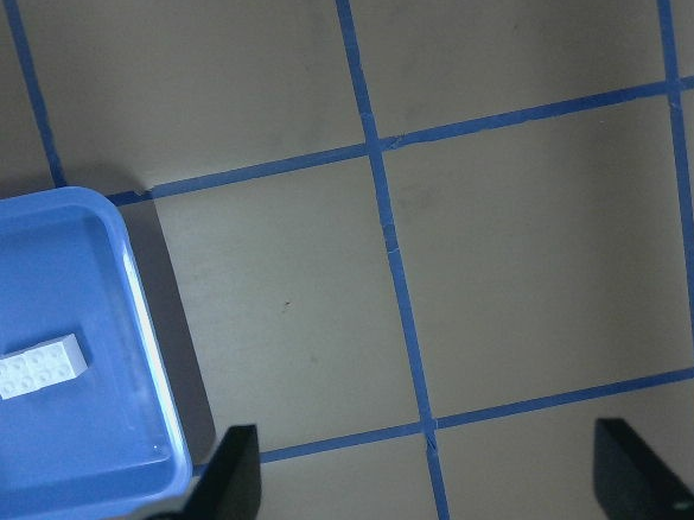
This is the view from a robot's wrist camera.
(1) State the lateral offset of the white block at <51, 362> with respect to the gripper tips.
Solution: 272 mm left.
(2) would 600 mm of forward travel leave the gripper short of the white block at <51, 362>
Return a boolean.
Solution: False
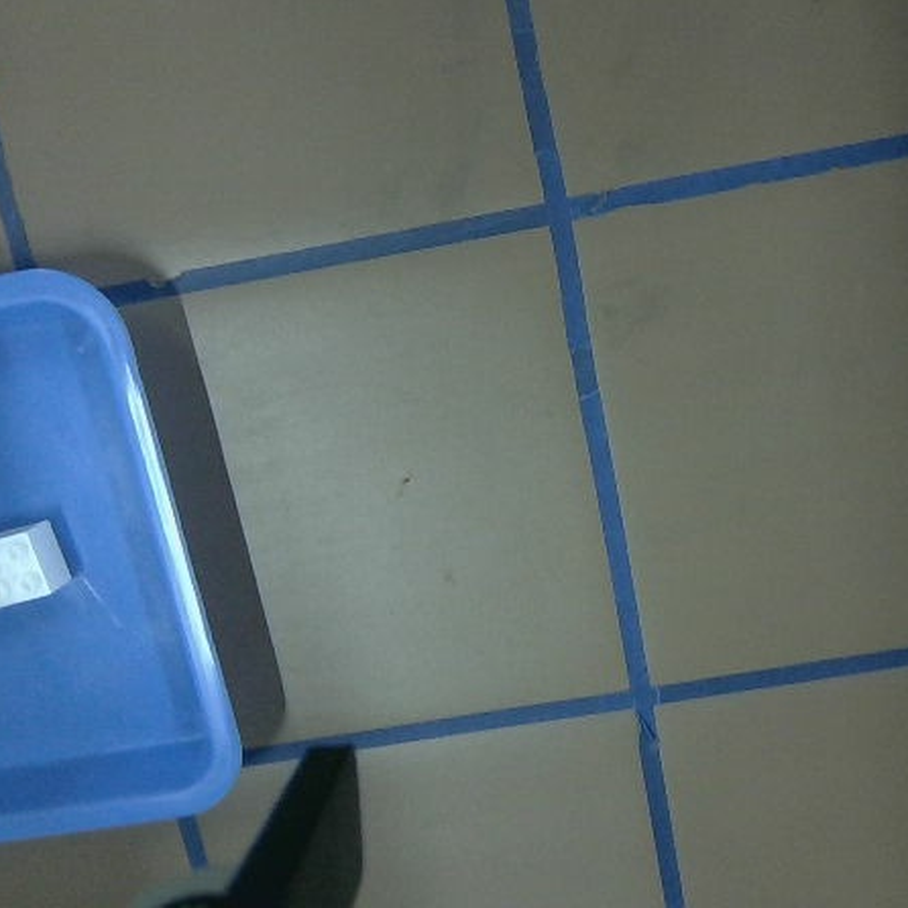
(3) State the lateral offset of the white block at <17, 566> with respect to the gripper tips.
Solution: 271 mm left.
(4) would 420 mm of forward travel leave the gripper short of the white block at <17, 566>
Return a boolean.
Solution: False
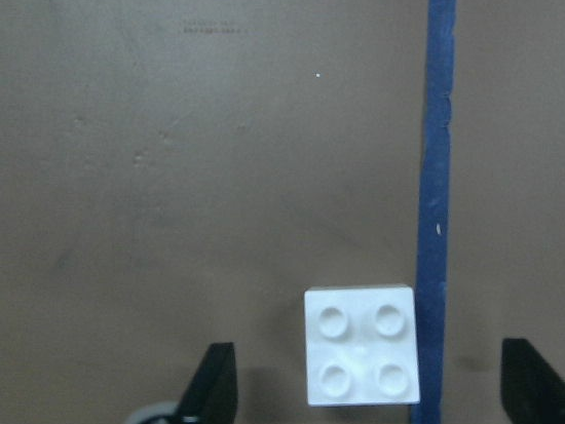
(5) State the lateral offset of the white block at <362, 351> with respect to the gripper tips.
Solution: 3 mm left.
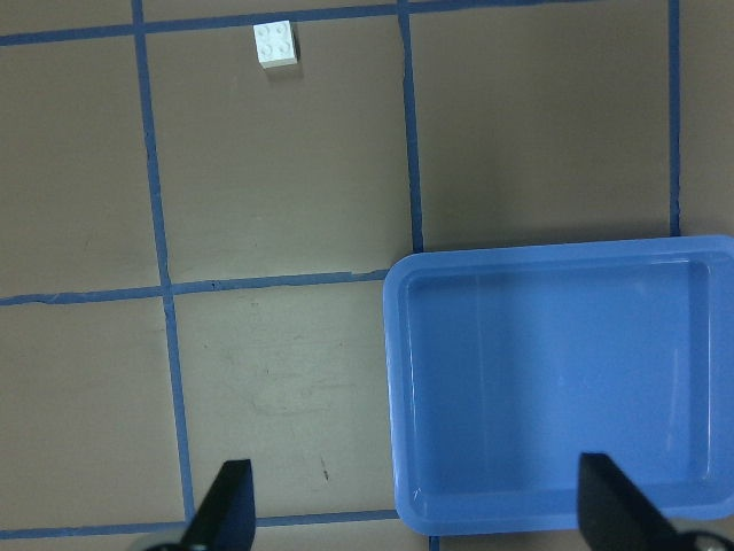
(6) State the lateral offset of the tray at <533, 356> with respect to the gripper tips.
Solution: 141 mm right.
